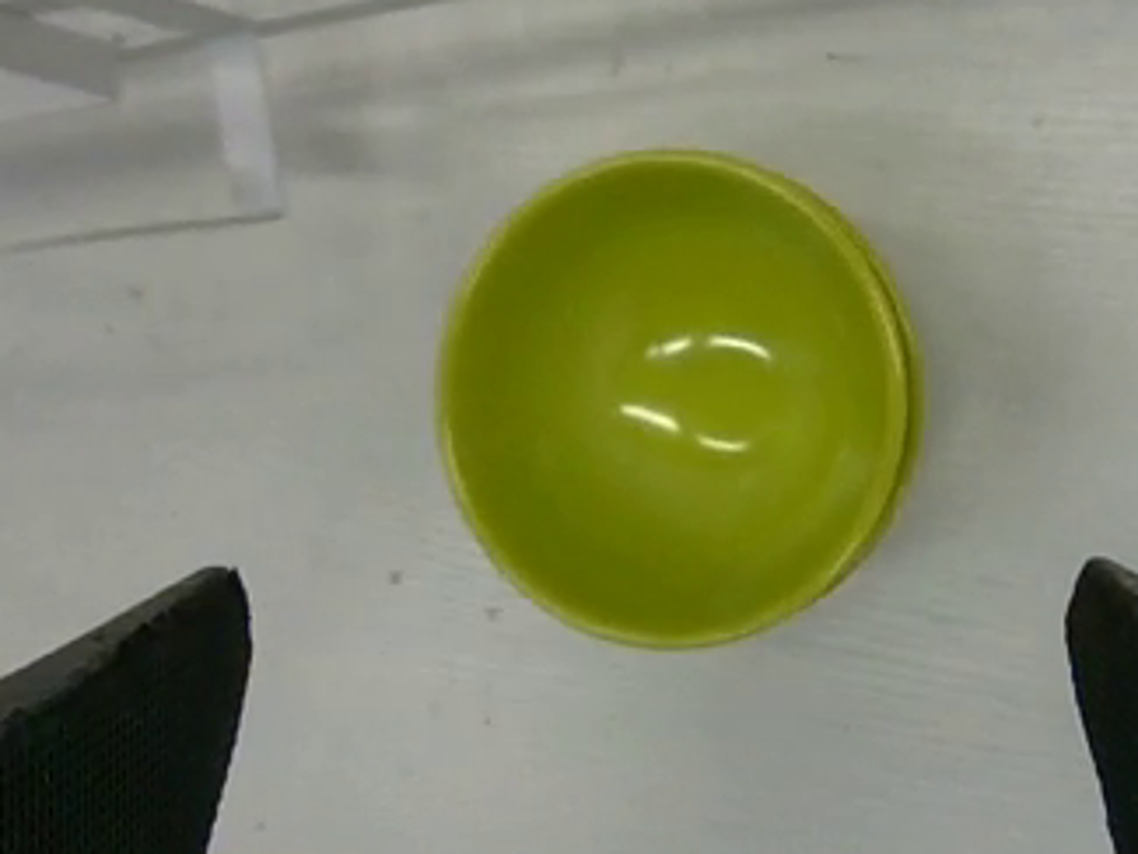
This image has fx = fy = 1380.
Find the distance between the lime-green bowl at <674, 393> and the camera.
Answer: 35.1 cm.
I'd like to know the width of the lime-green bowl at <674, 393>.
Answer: 11.3 cm.
